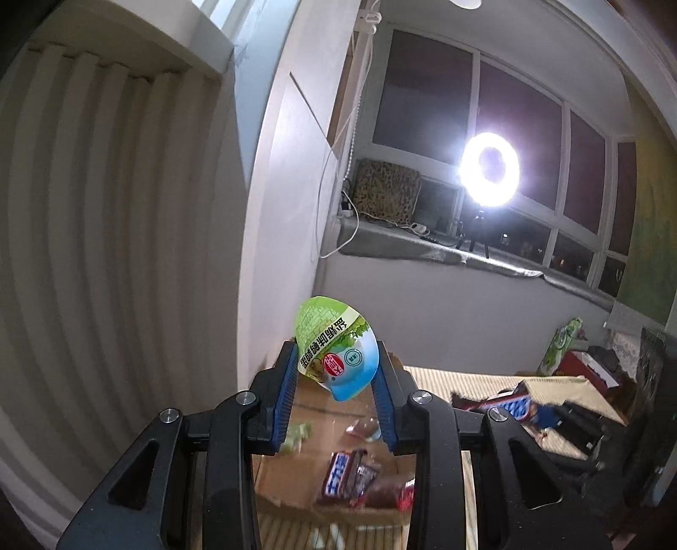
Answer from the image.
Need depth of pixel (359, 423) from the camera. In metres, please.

It's 0.305 metres away.

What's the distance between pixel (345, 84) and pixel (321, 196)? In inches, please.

Just about 17.6 inches.

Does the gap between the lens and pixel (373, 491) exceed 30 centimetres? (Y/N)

N

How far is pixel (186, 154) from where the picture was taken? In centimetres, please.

15.8 centimetres or so.

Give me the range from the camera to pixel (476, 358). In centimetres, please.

About 91.7 centimetres.

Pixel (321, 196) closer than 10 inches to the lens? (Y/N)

N

